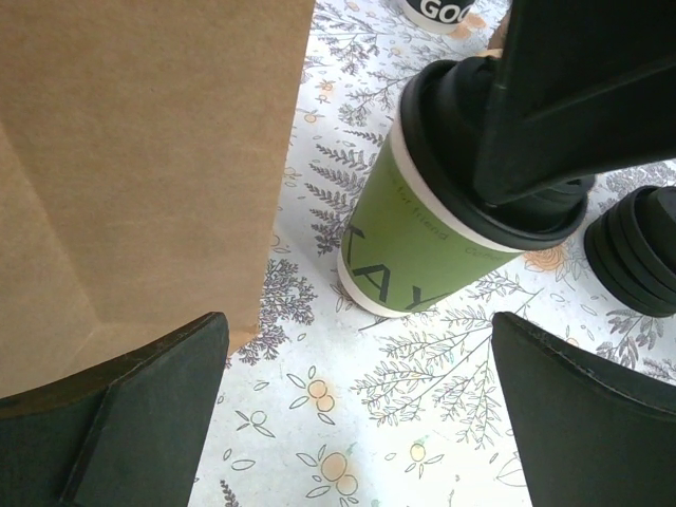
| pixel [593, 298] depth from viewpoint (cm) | 30.7 |
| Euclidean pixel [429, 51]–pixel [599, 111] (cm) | 34.6 |
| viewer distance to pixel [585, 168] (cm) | 12.5 |
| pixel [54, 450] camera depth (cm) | 6.8 |
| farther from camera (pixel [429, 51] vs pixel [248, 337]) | pixel [429, 51] |
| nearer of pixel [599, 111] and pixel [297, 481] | pixel [599, 111] |
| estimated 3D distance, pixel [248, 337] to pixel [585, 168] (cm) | 16.9 |
